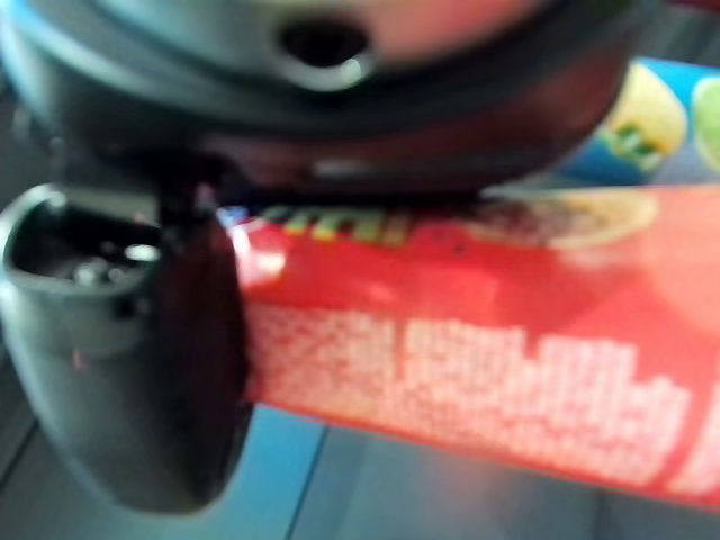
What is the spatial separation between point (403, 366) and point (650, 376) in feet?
0.147

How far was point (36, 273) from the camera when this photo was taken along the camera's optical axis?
0.172ft

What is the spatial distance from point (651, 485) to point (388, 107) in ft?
0.289

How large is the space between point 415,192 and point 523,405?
4.8 centimetres

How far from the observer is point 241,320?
0.238 feet

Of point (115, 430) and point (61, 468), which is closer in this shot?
point (115, 430)

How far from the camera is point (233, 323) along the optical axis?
0.229 ft

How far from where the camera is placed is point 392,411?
0.076 metres

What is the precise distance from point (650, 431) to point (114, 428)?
0.100 m

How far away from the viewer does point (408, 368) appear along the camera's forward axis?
7.2 centimetres

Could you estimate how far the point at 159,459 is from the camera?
68 millimetres

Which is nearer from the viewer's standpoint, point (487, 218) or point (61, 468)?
point (487, 218)

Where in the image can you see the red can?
[473,339]

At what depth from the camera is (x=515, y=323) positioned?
0.066m

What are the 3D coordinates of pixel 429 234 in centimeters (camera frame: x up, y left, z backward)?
(1.0, -1.5, -7.0)

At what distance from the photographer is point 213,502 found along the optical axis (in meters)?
0.081

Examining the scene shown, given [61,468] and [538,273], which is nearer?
[538,273]

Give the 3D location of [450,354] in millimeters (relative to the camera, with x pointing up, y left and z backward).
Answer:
(-15, -19, -69)
